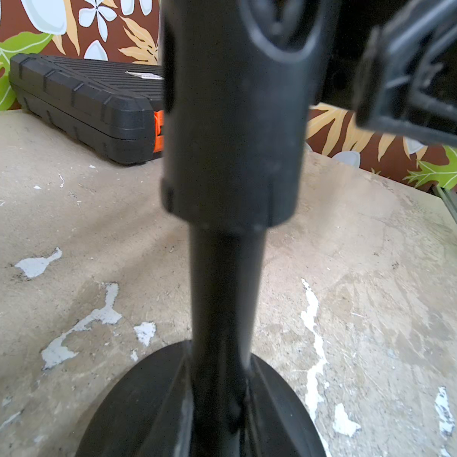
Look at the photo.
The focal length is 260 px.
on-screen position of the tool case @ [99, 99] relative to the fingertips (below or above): Above.
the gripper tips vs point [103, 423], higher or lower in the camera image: Higher.
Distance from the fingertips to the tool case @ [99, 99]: 12.4in.
